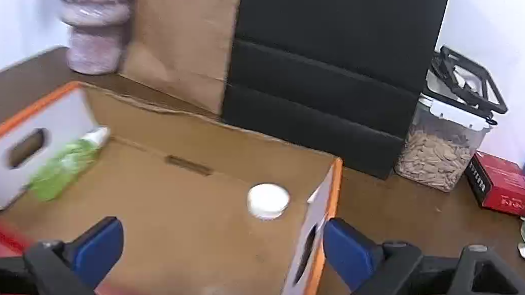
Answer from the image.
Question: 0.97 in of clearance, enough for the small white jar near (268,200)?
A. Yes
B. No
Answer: B.

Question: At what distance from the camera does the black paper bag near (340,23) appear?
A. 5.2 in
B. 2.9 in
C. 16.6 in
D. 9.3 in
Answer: C.

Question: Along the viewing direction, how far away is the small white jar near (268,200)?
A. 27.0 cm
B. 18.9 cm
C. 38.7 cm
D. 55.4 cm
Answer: C.

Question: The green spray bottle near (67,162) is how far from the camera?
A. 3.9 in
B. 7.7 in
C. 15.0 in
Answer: C.

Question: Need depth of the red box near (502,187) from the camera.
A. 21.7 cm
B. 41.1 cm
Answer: B.

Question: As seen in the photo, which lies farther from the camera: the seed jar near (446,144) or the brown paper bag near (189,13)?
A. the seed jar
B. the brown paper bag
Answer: B.

